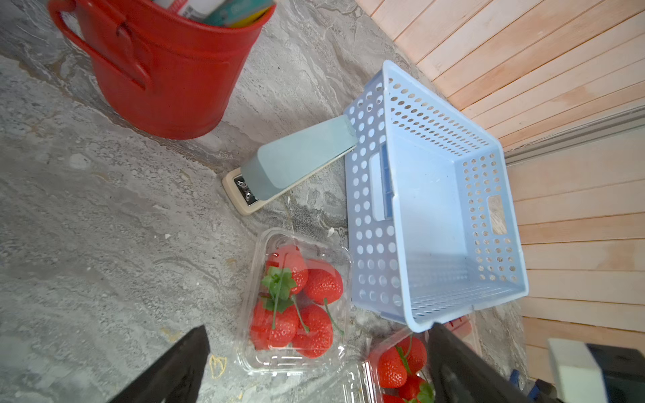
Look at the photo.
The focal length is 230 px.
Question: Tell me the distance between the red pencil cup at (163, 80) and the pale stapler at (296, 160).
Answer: Estimated: 92mm.

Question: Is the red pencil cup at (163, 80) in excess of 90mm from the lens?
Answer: yes

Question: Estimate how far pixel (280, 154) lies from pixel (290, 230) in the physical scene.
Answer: 87mm

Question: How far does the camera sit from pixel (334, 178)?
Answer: About 278mm.

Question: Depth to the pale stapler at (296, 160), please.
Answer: About 177mm.

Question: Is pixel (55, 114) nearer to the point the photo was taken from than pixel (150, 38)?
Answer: no

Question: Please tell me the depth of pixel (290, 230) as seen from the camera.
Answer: Roughly 231mm.

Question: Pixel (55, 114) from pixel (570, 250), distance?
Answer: 943mm

